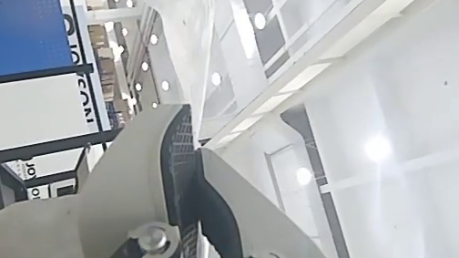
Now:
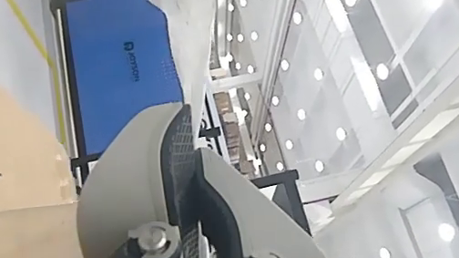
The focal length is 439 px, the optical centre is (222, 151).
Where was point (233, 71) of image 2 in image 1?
[111, 3]
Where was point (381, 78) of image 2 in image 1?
[258, 27]
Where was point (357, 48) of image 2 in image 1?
out of view
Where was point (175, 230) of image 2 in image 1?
on the gripper
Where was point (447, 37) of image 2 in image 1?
out of view
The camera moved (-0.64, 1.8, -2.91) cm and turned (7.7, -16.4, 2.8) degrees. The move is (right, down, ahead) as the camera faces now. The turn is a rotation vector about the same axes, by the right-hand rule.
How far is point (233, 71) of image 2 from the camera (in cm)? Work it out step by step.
In image 1: (111, 3)
Lens distortion: small
With the camera's turn undone = (111, 3) rotated by (-7.7, 16.4, -2.8) degrees = (235, 72)
Shift in x = 235 - 233 = 2 px, too small to triangulate
Estimated depth ≈ 621.8 cm
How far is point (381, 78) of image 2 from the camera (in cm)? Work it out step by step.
In image 1: (258, 27)
Lens distortion: small
With the camera's turn undone = (258, 27) rotated by (-7.7, 16.4, -2.8) degrees = (383, 78)
Shift in x = 383 - 381 = 2 px, too small to triangulate
Estimated depth ≈ 567.7 cm
